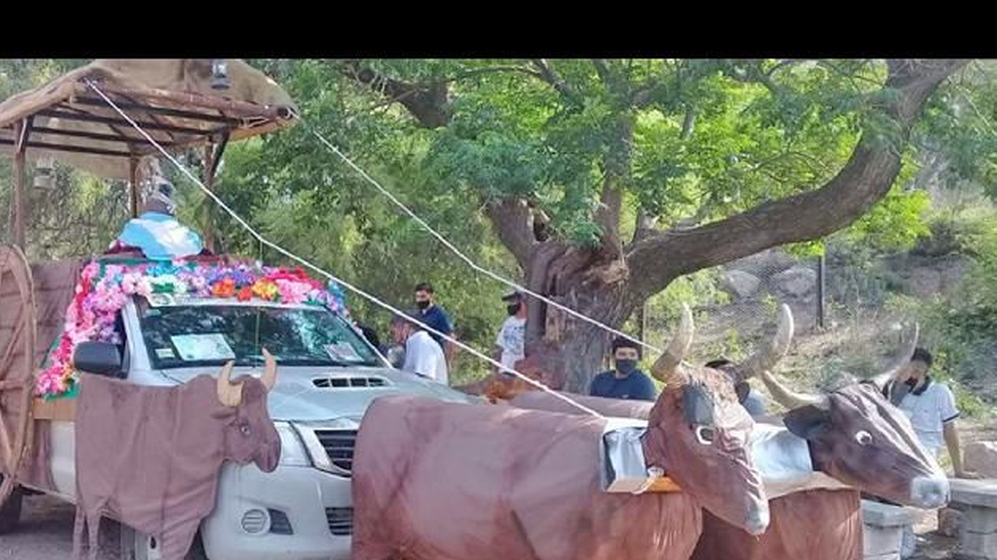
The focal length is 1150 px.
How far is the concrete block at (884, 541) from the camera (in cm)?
860.2
